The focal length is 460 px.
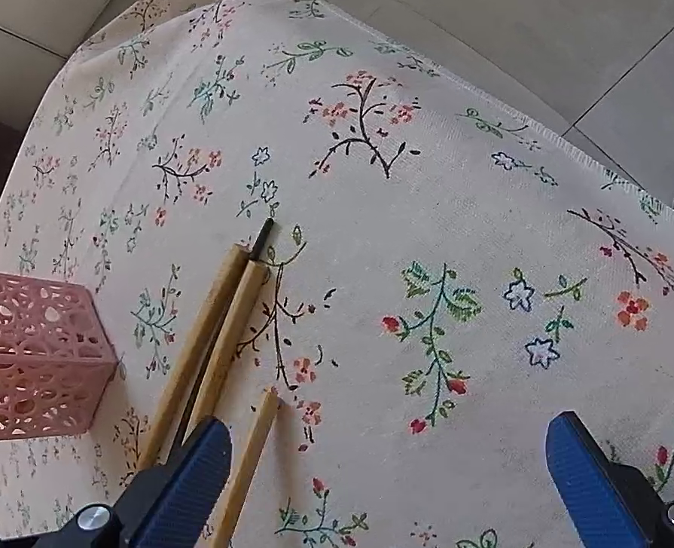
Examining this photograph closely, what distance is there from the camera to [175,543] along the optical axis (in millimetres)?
79

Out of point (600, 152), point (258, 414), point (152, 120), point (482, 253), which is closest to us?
point (482, 253)

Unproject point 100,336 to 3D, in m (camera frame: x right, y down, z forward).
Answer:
(-0.140, 0.034, 0.246)

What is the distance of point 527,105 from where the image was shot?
40.3cm

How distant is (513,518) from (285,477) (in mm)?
88

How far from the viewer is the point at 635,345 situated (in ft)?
0.360

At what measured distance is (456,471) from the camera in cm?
13.2

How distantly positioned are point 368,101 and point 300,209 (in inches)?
2.00

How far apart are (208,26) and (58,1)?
90.5cm

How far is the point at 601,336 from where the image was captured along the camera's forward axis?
0.116m

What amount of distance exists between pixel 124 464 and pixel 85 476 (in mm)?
60

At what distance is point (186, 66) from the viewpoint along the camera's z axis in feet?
0.832

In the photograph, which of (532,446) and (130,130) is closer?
(532,446)

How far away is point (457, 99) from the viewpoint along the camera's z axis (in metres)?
0.178

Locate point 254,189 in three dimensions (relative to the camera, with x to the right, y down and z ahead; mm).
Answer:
(-36, -37, 198)

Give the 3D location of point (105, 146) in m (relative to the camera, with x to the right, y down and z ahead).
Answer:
(-0.170, -0.093, 0.299)

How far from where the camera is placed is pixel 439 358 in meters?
0.142

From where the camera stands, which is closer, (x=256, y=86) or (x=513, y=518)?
(x=513, y=518)

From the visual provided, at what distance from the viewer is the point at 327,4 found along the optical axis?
0.248m

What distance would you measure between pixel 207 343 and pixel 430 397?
102mm

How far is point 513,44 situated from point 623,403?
42.9 cm

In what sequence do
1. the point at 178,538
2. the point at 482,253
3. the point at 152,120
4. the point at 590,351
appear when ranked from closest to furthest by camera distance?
the point at 178,538
the point at 590,351
the point at 482,253
the point at 152,120

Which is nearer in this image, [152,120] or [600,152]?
[152,120]
